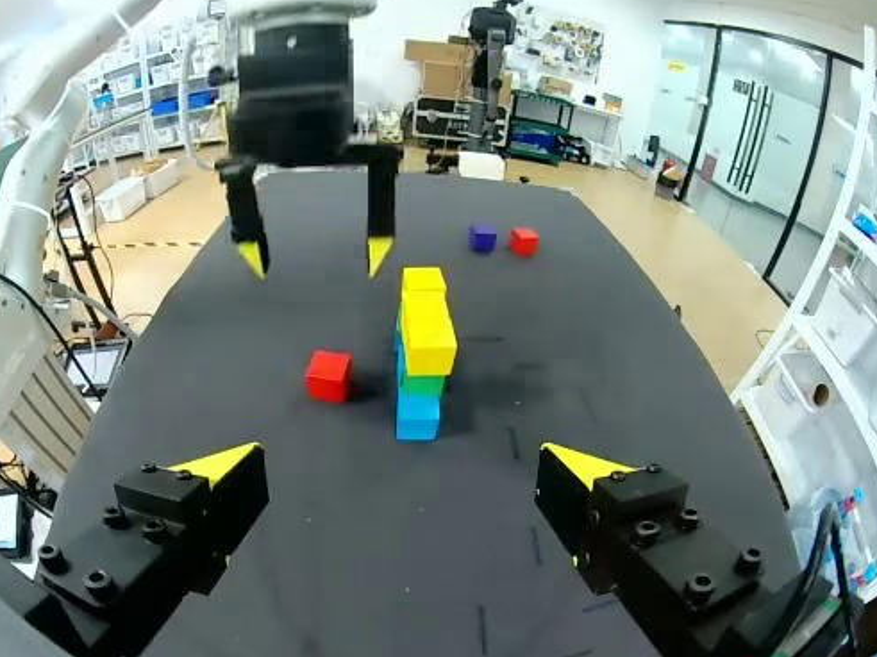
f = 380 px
will need to grip the yellow cube seen at (429, 331), how wide is it
(Unit: mm) No need to be exact. Format: JSON

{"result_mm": 34}

Between the purple cube seen at (484, 236) and the yellow cube seen at (429, 331), how far is it? (Unit: mm) No need to be exact. Format: JSON

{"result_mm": 295}

Let me know the depth of the purple cube seen at (484, 236). (Unit: mm) No need to be exact. Format: JSON

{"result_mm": 506}

Tell me how far into the scene the yellow cube seen at (429, 331) sits, measured from the camera. (Unit: mm) No need to be exact. Format: JSON

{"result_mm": 252}

